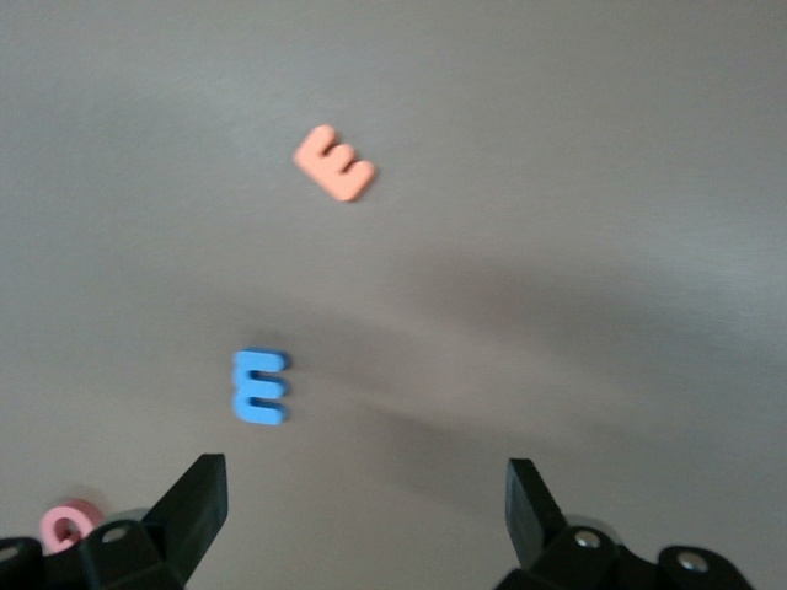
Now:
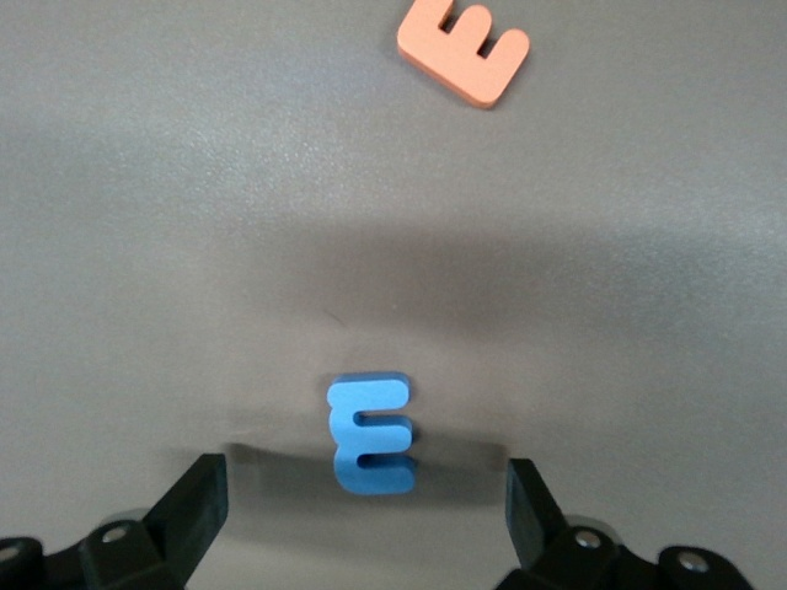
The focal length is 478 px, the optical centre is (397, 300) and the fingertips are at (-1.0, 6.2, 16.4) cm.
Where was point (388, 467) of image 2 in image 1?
[265, 407]
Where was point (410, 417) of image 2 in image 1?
[284, 377]
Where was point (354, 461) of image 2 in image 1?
[245, 400]
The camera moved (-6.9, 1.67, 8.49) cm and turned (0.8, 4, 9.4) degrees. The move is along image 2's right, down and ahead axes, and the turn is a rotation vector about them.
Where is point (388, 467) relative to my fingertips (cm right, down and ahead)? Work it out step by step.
Match in image 1: (265, 407)
Lens distortion: small
Without the rotation = (265, 407) rotated by (-0.8, -4, -9.4) degrees = (248, 440)
Shift in x = 248 − 388 = -140 px
Pixels from centre = 248 − 397 = -149 px
Depth = (focal length × move right − pixels from centre × move ahead) ÷ shift = (478 × (-6.9) − (-149) × 8.49) ÷ (-140) = (-3298.2 − (-1265.01)) ÷ (-140) = -2033.19 ÷ (-140) = 14.5 cm
Right of the camera = (x − centre x) × depth ÷ focal length = (388 − 397) × 14.5 ÷ 478 = -0.3 cm
Down from the camera = (y − centre y) × depth ÷ focal length = (467 − 300) × 14.5 ÷ 478 = 5.1 cm
From the fingertips = (right, down, depth) − fingertips = (-0.3, 5.1, 14.5) − (-1.0, 6.2, 16.4) = (0.7, -1.1, -1.9) cm
Would the fingertips close on that exact spot? maybe
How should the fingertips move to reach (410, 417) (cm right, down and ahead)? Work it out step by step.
Match in image 1: (284, 377)
Lens distortion: small
Without the rotation = (284, 377) rotated by (-0.8, -4, -9.4) degrees = (263, 406)
Shift in x = 263 − 410 = -147 px
Pixels from centre = 263 − 397 = -134 px
Depth = (focal length × move right − pixels from centre × move ahead) ÷ shift = (478 × (-6.9) − (-134) × 8.49) ÷ (-147) = (-3298.2 − (-1137.66)) ÷ (-147) = -2160.54 ÷ (-147) = 14.7 cm
Right of the camera = (x − centre x) × depth ÷ focal length = (410 − 397) × 14.7 ÷ 478 = 0.4 cm
Down from the camera = (y − centre y) × depth ÷ focal length = (417 − 300) × 14.7 ÷ 478 = 3.6 cm
From the fingertips = (right, down, depth) − fingertips = (0.4, 3.6, 14.7) − (-1.0, 6.2, 16.4) = (1.4, -2.6, -1.7) cm
Would the fingertips close on that exact spot? no
